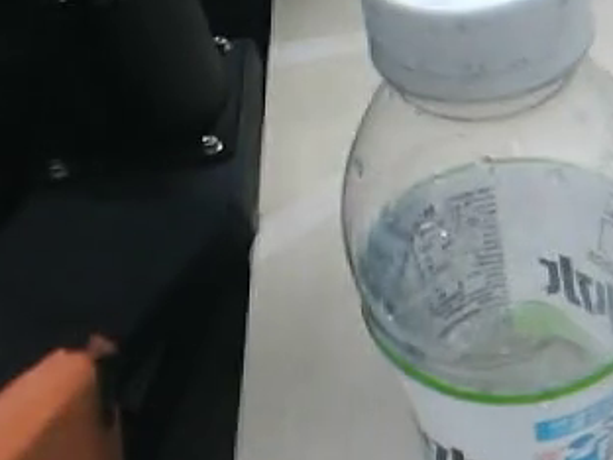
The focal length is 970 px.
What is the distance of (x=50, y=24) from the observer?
1.271 feet

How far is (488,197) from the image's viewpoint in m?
0.181

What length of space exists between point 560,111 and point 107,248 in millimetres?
292

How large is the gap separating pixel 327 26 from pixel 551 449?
35.0cm

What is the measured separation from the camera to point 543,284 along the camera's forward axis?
0.189 m

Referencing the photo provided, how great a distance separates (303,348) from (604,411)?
0.293 m

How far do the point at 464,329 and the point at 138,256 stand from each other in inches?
10.01

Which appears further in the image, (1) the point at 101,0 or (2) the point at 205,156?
(2) the point at 205,156

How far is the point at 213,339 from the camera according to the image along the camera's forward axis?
1.336ft

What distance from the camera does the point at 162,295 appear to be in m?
0.413

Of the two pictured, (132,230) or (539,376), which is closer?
(539,376)

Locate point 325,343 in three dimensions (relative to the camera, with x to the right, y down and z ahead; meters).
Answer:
(0.008, 0.044, 0.388)

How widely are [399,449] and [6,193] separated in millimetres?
219

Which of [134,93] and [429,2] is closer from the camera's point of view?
[429,2]

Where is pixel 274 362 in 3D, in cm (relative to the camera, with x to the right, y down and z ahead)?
(-1.2, 5.1, 38.7)

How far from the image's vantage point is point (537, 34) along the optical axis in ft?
0.515

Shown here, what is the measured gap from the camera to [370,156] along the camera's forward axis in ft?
0.641

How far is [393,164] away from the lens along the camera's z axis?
0.616 ft

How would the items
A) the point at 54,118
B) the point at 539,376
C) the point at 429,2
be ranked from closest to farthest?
the point at 429,2, the point at 539,376, the point at 54,118

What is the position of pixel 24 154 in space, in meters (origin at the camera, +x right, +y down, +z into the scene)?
(-0.127, -0.035, 0.455)

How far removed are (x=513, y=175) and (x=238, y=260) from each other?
0.256 m

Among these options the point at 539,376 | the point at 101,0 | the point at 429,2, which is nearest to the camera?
the point at 429,2

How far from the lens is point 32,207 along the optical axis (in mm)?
459
